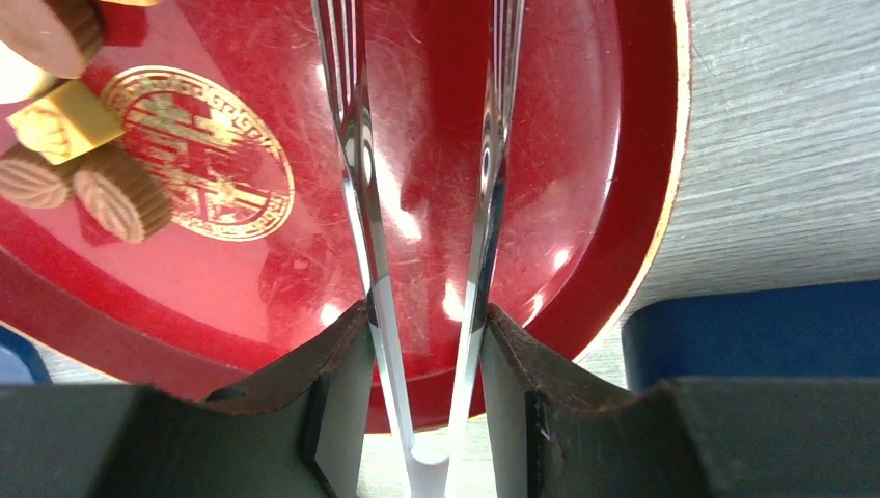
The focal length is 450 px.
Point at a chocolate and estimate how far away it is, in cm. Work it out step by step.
Pixel: (120, 194)
Edges: (95, 219), (145, 171)
Size in pixels = sqrt((145 - 95)^2 + (219 - 171)^2) = 69 px
Actual size: about 2.6 cm
Distance = focal length * actual size / size in pixels = 450 * 2.6 / 69 = 17.0 cm
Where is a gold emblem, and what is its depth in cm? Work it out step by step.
Pixel: (202, 142)
Edges: (150, 66), (262, 236)
Size in pixels = sqrt((262 - 150)^2 + (236 - 66)^2) = 204 px
Actual size: about 6.8 cm
Distance = focal length * actual size / size in pixels = 450 * 6.8 / 204 = 15.0 cm
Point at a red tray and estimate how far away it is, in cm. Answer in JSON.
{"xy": [182, 308], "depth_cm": 22.6}
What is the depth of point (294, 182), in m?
0.158
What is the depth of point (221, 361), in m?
0.253
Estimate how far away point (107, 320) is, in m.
0.239
